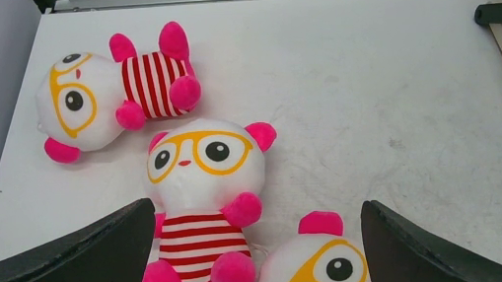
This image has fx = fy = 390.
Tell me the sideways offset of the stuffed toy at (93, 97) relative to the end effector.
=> For the stuffed toy at (93, 97): 7.5 inches left.
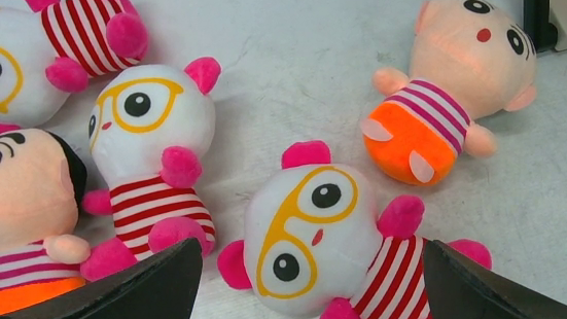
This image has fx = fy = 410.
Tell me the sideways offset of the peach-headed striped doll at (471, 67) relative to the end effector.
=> For the peach-headed striped doll at (471, 67): 4.5 inches right.
